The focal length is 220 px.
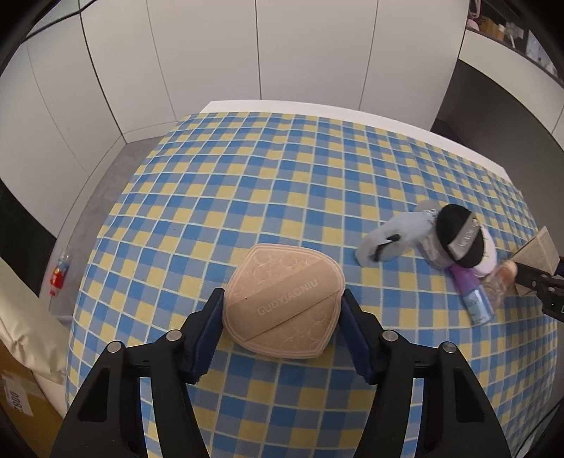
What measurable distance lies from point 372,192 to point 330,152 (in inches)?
2.34

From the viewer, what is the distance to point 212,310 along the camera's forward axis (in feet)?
0.305

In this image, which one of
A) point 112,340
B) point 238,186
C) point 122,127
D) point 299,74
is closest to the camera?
point 112,340

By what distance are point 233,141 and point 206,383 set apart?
8.46 inches

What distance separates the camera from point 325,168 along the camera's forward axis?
0.606 feet

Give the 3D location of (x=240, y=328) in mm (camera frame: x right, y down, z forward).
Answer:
(-20, 46, 102)

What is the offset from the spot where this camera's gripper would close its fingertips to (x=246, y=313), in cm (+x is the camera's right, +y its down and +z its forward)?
(-1.7, 0.4, -2.5)

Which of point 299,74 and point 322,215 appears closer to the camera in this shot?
point 322,215

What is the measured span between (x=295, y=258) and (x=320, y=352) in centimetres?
5.3

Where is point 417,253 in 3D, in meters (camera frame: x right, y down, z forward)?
(0.105, 0.012, 0.142)

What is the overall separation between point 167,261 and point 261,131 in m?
0.164

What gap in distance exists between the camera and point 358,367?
0.239ft

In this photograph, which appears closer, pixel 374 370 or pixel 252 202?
pixel 374 370

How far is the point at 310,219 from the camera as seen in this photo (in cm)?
15.7

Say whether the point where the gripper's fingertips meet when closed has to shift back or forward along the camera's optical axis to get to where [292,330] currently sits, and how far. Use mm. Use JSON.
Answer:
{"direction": "back", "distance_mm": 29}

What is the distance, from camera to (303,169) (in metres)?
0.183

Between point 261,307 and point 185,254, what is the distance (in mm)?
71

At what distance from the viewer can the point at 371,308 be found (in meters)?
0.123

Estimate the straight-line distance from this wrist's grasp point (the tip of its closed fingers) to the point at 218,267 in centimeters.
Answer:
4.4

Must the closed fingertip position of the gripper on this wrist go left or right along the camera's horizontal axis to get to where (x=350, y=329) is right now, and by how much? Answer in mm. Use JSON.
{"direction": "right", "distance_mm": 32}

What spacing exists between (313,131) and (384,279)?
0.559 feet

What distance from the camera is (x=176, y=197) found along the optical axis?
17.0cm

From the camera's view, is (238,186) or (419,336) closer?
(419,336)

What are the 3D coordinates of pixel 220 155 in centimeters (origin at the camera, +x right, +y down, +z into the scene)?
(-5.9, -8.1, 19.6)

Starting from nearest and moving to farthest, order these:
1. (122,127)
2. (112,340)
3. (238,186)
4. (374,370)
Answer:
(374,370)
(112,340)
(238,186)
(122,127)

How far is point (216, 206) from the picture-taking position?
163 mm

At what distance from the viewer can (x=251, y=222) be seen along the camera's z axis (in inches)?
6.11
